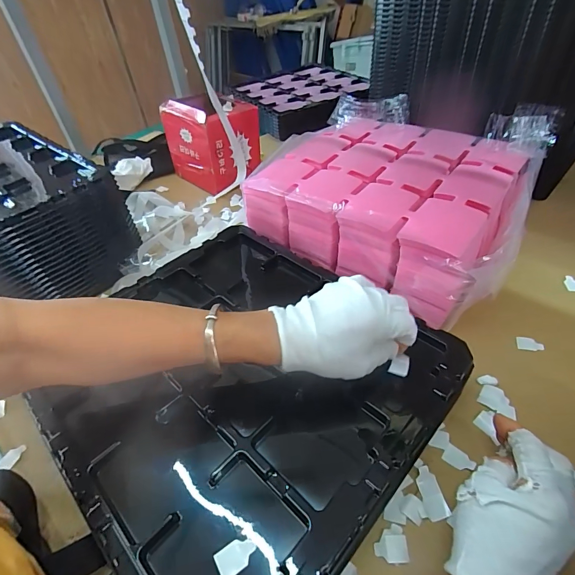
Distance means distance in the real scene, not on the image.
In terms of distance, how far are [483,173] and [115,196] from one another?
0.481m

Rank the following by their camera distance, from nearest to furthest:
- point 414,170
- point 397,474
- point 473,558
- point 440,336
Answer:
point 473,558, point 397,474, point 440,336, point 414,170

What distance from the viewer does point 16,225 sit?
0.418 meters

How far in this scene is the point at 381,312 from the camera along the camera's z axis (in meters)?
0.293

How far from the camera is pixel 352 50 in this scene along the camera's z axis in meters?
1.892

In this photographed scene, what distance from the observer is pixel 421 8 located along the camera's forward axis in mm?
568

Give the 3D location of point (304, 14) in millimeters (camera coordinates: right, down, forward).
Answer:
(97, -1570, 2049)

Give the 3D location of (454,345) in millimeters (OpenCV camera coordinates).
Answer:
(163, 56, 347)

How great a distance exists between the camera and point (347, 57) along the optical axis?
1.932 meters

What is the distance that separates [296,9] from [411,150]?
6.965 feet

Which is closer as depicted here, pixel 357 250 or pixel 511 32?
pixel 357 250

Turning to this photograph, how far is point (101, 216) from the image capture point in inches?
19.00

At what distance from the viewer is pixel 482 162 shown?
0.467 metres

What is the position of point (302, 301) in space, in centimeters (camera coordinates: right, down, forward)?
(1.4, 1.3, 32.2)

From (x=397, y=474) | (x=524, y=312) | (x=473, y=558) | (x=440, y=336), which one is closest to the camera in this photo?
(x=473, y=558)

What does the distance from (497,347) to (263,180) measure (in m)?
0.360

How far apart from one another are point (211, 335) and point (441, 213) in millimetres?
291

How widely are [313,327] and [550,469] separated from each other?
0.192 m

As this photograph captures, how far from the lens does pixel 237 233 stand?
0.516 m

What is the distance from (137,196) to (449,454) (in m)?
0.635

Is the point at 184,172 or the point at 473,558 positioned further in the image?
the point at 184,172

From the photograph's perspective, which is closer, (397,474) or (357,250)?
(397,474)

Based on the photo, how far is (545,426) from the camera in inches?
13.54
